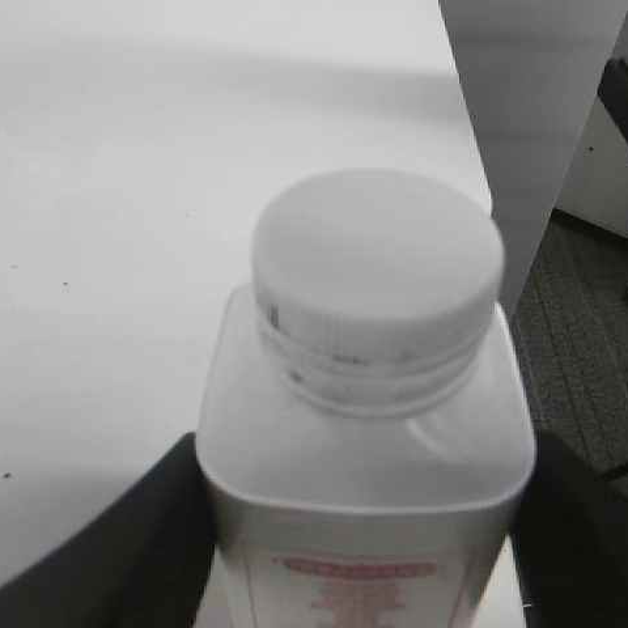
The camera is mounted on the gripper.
Which ways, and how much each, should the gripper shift so its fingertips land on the bottle?
1 mm to the left, 19 mm up, 14 mm back
